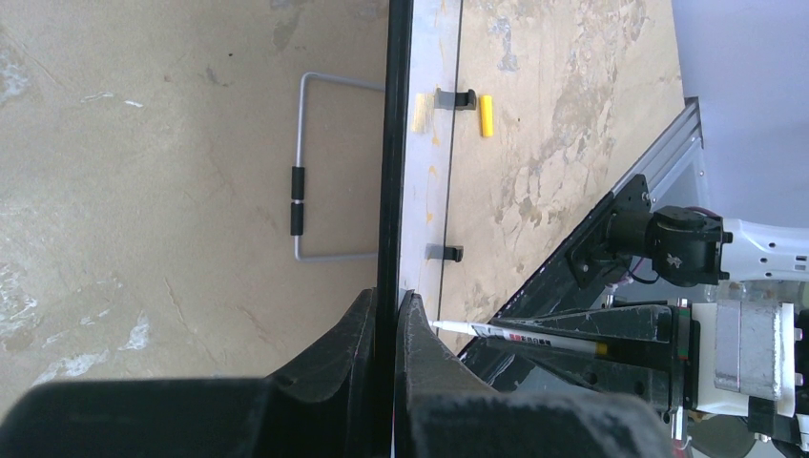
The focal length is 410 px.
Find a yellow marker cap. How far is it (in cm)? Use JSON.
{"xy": [487, 115], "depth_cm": 42.8}
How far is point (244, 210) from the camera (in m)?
0.31
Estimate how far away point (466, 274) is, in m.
0.46
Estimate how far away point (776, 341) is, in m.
0.19
